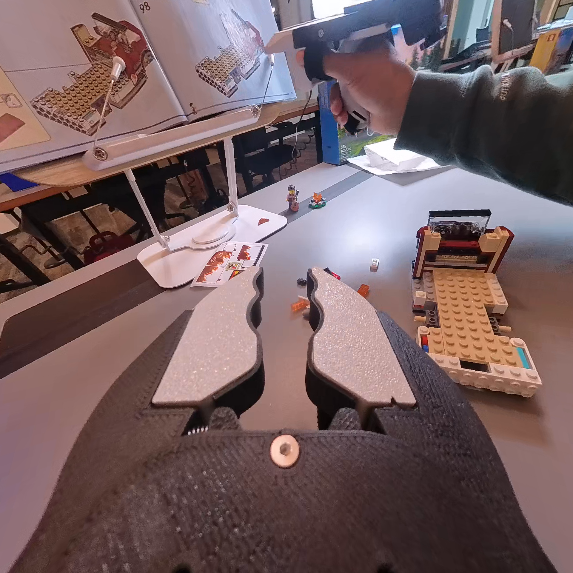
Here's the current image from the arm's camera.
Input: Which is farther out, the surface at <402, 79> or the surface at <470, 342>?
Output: the surface at <402, 79>
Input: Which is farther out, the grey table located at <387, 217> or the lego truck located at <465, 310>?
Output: the grey table
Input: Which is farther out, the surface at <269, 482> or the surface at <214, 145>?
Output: the surface at <214, 145>
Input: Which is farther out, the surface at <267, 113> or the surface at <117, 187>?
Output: the surface at <117, 187>
